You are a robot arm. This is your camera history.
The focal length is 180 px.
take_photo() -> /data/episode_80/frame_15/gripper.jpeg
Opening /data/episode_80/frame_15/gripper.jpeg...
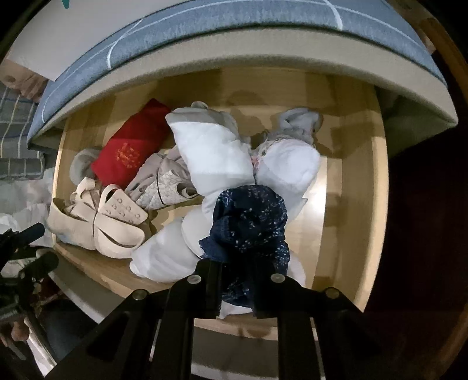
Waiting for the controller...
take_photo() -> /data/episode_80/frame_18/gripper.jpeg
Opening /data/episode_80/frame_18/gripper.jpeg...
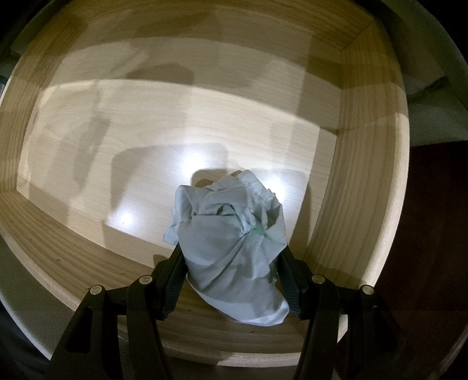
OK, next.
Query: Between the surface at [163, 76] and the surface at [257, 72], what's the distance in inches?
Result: 2.5 in
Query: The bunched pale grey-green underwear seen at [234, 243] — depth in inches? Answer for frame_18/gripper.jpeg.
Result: 3.4 in
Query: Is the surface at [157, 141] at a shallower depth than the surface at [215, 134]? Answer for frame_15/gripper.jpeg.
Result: nope
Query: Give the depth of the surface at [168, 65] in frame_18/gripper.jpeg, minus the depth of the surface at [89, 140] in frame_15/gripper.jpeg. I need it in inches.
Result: -5.5 in
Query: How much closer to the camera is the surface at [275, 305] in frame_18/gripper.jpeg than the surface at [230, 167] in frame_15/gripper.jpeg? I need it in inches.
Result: 1.9 in
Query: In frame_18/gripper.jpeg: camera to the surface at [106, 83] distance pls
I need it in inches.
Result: 3.6 in
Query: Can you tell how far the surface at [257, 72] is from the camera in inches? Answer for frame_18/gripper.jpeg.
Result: 3.9 in
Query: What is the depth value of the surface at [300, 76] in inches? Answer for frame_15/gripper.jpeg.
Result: 6.8 in
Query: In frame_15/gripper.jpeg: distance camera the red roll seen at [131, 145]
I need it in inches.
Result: 6.6 in
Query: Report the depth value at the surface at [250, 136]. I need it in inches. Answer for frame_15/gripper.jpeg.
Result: 7.3 in
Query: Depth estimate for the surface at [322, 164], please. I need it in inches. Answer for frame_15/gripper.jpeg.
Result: 6.7 in
